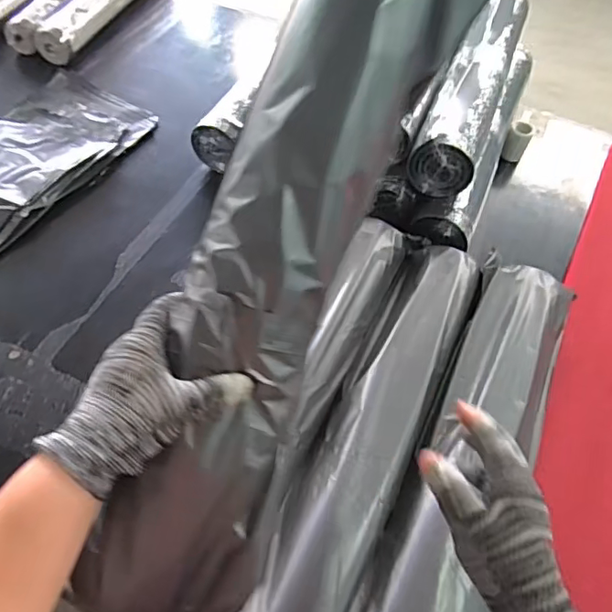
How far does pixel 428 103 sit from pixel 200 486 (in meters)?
0.72

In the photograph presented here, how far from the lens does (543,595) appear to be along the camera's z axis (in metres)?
0.35

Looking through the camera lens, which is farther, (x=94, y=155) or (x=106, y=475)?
(x=94, y=155)

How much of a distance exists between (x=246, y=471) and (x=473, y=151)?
606mm

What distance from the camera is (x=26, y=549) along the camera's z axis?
318mm

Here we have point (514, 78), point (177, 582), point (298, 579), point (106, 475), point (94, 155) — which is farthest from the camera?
point (514, 78)

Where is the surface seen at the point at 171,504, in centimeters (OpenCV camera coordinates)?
(-9.5, 14.0, 37.9)

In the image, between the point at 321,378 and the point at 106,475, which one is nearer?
the point at 106,475

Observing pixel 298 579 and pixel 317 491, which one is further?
pixel 317 491

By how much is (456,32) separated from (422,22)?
0.128 ft

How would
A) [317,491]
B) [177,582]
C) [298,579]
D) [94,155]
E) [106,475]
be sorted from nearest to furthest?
1. [106,475]
2. [177,582]
3. [298,579]
4. [317,491]
5. [94,155]

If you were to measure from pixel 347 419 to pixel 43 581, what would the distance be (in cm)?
39.0

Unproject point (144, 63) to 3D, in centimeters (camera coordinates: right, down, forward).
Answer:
(-32.0, -47.8, 108.6)

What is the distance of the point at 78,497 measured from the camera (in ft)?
1.10

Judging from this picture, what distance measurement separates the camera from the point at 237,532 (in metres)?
0.40

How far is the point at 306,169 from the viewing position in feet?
1.32

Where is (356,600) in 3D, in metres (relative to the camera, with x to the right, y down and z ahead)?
(0.050, 0.298, 0.550)

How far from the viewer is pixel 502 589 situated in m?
0.35

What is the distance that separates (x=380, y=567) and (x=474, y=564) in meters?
0.23

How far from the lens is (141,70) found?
1.07 m

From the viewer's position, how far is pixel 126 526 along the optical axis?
1.236 ft

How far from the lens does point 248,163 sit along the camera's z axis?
411mm

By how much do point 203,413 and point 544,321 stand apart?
55.8cm
